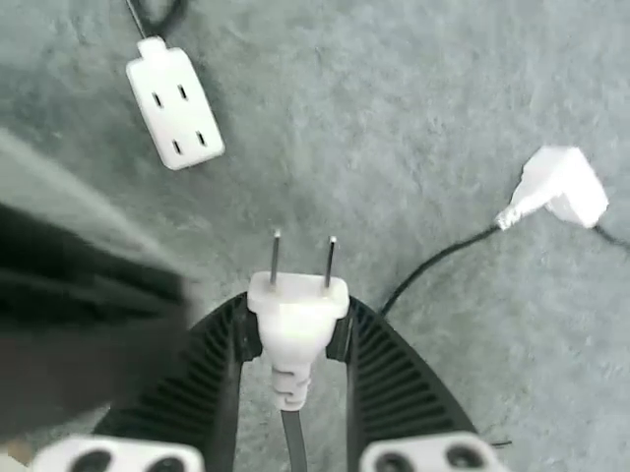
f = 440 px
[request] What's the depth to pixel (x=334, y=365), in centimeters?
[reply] 28.1 cm
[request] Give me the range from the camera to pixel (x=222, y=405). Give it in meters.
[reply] 0.089 m
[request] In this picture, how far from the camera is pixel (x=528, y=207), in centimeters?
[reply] 26.2 cm
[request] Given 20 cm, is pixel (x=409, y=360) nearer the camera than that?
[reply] yes
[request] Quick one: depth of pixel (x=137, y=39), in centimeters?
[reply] 20.9 cm
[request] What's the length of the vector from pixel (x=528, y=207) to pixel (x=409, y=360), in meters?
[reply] 0.196 m
